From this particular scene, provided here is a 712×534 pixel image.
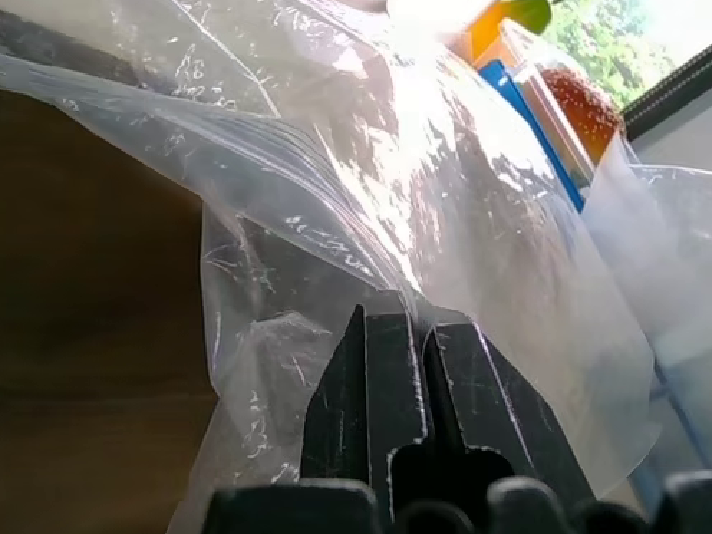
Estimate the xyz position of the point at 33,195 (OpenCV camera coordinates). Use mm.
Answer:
(-69, -15, 123)

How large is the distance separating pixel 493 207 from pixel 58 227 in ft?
0.425

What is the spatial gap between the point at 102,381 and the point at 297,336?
4.2cm

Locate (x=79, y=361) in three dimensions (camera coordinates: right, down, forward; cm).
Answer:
(-5.8, 2.0, 11.8)

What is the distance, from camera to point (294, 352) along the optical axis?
0.390ft

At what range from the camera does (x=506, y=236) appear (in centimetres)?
18.9

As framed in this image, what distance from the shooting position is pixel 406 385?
0.238 ft

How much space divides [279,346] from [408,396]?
54 millimetres

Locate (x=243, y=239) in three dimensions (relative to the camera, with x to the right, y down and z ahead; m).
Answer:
(-0.025, -0.006, 0.128)

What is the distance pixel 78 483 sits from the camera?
0.108m

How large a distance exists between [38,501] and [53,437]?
1.2cm

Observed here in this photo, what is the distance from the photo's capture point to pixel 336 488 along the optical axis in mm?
58

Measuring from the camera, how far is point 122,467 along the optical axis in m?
0.113

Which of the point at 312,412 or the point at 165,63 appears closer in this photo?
the point at 312,412

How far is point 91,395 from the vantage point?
0.381ft

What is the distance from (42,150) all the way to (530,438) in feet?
0.381

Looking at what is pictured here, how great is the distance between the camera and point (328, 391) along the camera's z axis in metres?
0.075

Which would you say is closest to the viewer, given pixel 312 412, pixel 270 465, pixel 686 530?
pixel 686 530

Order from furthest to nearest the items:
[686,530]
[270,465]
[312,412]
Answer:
1. [270,465]
2. [312,412]
3. [686,530]

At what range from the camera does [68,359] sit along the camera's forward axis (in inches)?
4.59

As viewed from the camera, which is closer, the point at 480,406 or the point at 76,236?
the point at 480,406

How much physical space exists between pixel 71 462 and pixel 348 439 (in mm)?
72
